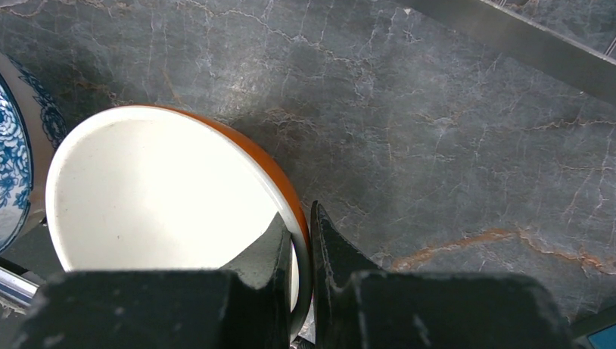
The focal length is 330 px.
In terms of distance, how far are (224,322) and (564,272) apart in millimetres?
206

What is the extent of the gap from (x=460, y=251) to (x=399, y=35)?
0.389ft

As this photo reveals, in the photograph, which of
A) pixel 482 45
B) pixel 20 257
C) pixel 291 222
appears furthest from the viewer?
pixel 20 257

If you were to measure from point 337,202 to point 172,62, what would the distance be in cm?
12.0

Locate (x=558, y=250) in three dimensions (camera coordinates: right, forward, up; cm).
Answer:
(13.2, 17.1, -4.0)

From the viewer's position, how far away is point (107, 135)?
12.5cm

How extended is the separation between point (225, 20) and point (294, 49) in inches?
1.57

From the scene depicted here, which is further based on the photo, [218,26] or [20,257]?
[20,257]

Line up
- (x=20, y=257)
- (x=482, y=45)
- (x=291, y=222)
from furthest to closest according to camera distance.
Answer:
(x=20, y=257)
(x=482, y=45)
(x=291, y=222)

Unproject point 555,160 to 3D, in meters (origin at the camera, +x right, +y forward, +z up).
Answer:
(0.124, 0.163, 0.007)

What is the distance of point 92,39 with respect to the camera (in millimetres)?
185

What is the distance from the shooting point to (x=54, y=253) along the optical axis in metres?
0.217

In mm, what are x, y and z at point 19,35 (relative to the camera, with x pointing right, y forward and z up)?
(-170, 191, 82)

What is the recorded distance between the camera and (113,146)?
0.133m

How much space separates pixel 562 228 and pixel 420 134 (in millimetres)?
88

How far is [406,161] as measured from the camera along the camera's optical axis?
0.173 m

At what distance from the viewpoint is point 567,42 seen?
15.2 cm

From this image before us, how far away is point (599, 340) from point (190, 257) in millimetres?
212

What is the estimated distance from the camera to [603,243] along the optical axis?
0.167m

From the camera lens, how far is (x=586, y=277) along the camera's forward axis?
0.171 m

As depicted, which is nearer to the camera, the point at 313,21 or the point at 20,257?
the point at 313,21

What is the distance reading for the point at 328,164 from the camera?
0.589 ft
